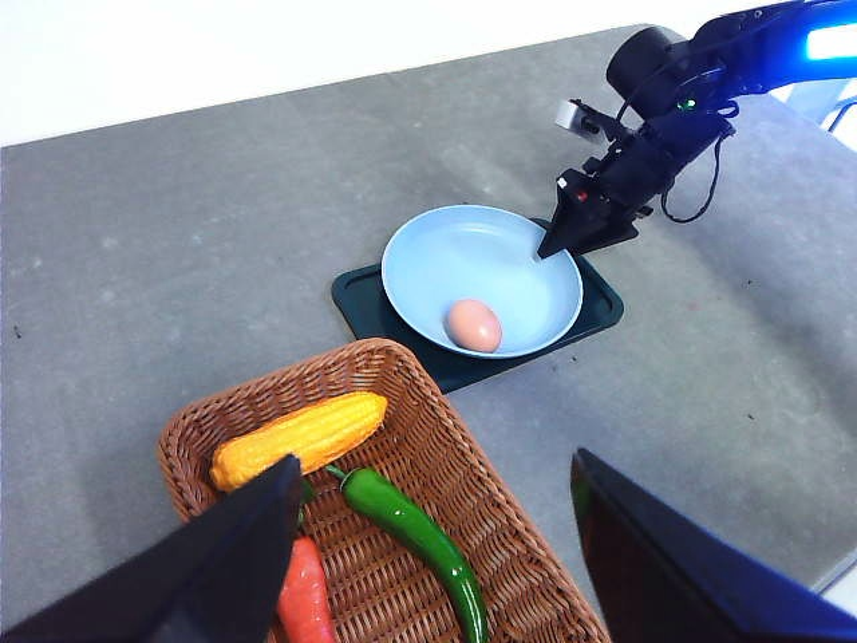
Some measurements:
- Down or up in the picture: which way must the corn go to end up at the egg?
= up
- Is the egg positioned on the right or on the left of the corn, as seen in the image?
= right
- To get to the basket located at (x=388, y=596), what vertical direction in the photo does the egg need to move in?
= down
- Compared to the egg, does the carrot lie to the left or the right in this wrist-camera image?
= left
- With respect to the green pepper located at (x=372, y=496), what is the relative position of the carrot located at (x=301, y=606) along the camera's left/right, up/down and forward/back axes? (Unit: millimeters) Positive means right and down and forward.
= (-38, 53, -52)
